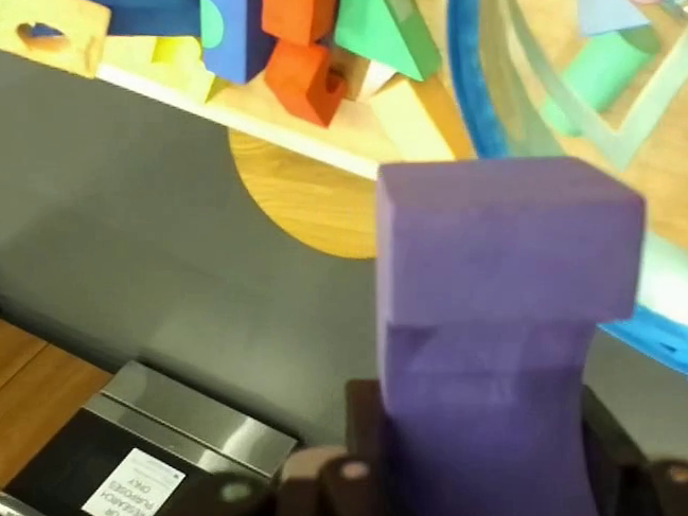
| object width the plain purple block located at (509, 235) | 1.6 in. |
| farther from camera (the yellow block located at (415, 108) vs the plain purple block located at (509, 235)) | The yellow block. |
